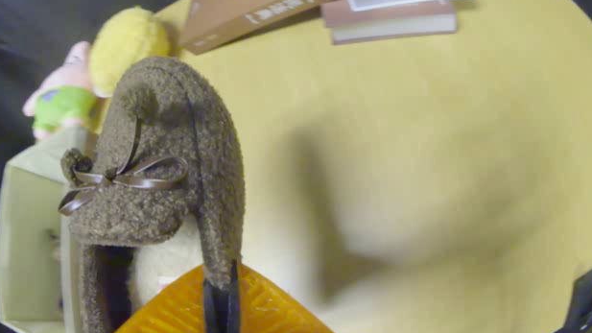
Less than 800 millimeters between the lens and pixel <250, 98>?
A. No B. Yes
B. Yes
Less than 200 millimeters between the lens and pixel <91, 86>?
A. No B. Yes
A. No
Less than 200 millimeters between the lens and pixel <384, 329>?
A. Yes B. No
B. No
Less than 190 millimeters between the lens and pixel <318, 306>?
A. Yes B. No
B. No
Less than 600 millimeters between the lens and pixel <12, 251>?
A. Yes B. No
A. Yes
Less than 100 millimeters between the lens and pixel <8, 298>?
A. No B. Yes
A. No
